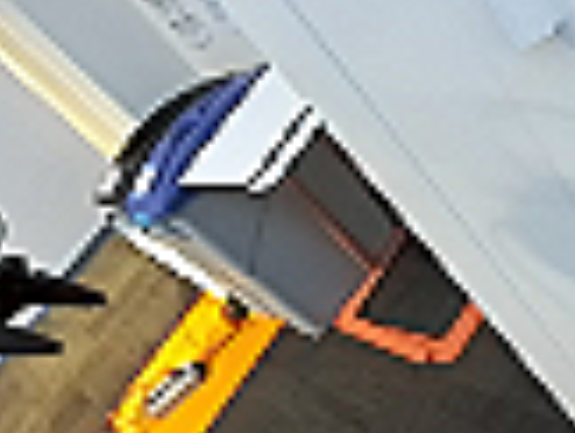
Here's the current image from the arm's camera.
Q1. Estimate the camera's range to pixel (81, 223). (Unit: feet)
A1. roughly 7.4 ft

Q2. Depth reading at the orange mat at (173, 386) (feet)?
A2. roughly 7.0 ft

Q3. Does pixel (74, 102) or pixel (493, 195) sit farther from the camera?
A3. pixel (74, 102)

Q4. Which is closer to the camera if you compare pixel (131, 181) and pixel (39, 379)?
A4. pixel (131, 181)

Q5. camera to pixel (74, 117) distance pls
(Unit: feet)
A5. roughly 7.2 ft

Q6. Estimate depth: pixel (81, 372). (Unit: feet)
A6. roughly 9.2 ft

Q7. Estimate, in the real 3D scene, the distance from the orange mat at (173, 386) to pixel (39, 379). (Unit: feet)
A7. roughly 4.1 ft

